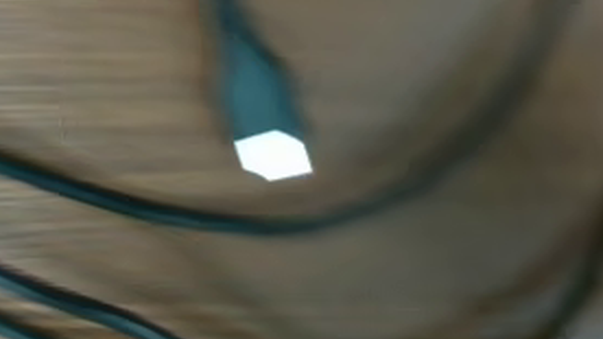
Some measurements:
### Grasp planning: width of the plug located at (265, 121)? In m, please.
0.020 m

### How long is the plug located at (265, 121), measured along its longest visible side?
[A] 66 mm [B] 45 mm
[B]

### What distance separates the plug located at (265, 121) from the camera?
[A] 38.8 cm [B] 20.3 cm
[B]

